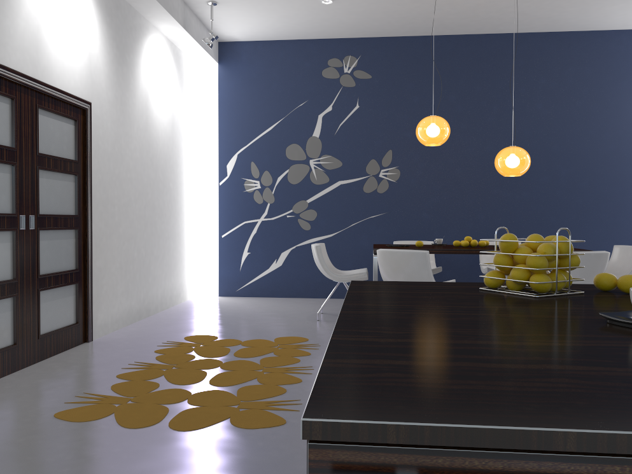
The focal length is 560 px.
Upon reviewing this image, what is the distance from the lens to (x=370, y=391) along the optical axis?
2.05 feet

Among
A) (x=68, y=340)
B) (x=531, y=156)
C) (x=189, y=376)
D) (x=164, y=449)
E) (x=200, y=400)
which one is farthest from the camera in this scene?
(x=531, y=156)

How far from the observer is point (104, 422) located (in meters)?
2.91

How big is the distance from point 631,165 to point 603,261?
3188mm

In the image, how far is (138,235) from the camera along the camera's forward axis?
585 centimetres

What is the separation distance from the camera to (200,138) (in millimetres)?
7951

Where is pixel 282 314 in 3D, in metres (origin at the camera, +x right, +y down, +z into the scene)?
(-0.37, 0.87, 6.32)

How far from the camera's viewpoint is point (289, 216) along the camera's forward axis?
768cm

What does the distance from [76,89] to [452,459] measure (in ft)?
15.7

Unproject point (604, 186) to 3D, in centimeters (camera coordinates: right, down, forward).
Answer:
(370, -65, 727)

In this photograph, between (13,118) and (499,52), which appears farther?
(499,52)

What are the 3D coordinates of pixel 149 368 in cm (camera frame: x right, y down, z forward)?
(-118, 93, 399)

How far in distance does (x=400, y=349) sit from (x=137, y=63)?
569cm

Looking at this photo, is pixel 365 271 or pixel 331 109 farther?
pixel 331 109

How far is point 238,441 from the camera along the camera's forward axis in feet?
8.77

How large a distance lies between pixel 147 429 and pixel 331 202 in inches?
201

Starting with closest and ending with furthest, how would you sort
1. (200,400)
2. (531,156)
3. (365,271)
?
1. (200,400)
2. (365,271)
3. (531,156)

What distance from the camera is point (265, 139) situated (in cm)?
769

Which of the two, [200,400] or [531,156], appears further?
[531,156]

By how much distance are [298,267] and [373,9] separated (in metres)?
3.38

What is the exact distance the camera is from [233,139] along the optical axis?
7728 millimetres

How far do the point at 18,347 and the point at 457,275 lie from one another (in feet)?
17.5

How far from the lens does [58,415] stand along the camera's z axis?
9.84 feet
